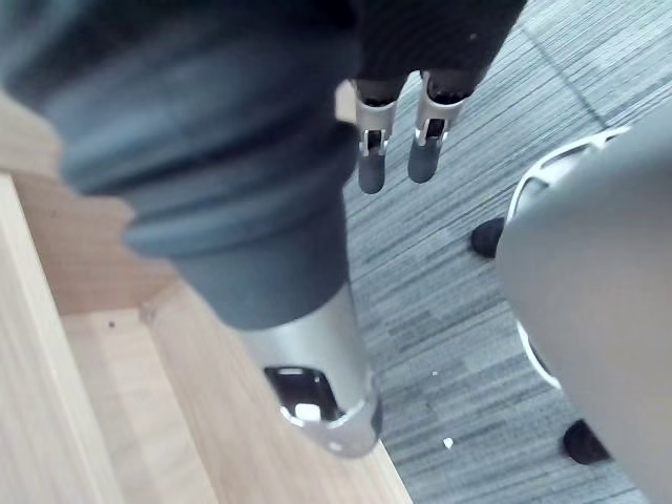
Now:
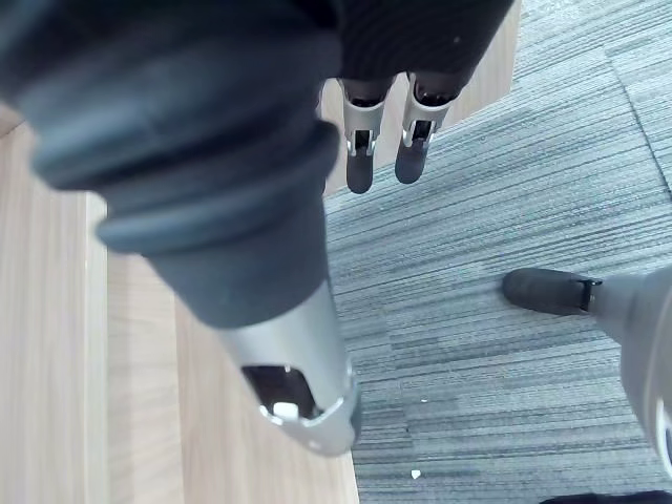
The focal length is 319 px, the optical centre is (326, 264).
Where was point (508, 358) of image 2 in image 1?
[498, 309]
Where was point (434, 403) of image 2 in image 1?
[445, 372]
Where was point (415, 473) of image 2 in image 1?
[447, 442]
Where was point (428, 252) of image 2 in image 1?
[395, 233]
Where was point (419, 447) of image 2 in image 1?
[444, 417]
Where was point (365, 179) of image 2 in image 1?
moved
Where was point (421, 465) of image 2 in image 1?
[451, 433]
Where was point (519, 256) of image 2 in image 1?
[478, 212]
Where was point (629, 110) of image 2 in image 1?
[536, 45]
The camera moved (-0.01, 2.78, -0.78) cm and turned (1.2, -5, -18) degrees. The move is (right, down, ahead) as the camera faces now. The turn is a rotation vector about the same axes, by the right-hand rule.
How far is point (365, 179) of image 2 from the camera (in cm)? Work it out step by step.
In image 1: it moved, so can't triangulate
Depth by eye ~ 19.8 cm
